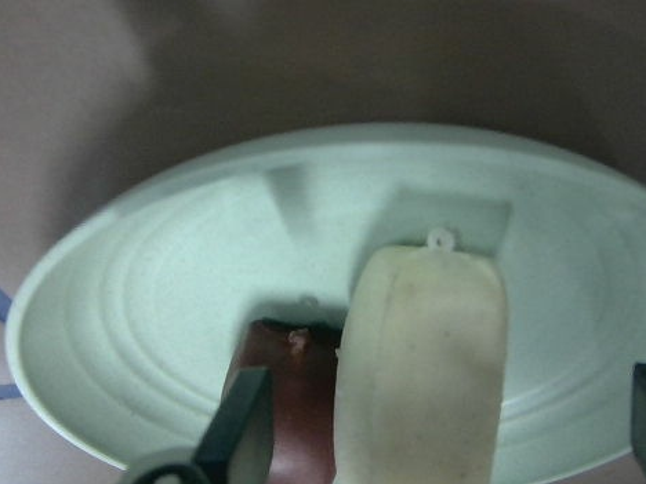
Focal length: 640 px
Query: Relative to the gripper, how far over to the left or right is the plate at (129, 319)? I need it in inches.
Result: The side offset from the fingertips to the plate at (129, 319) works out to 3.6 inches to the left.
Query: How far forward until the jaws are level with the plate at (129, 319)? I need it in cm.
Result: The remaining forward travel before the fingers are even with the plate at (129, 319) is 2.8 centimetres.
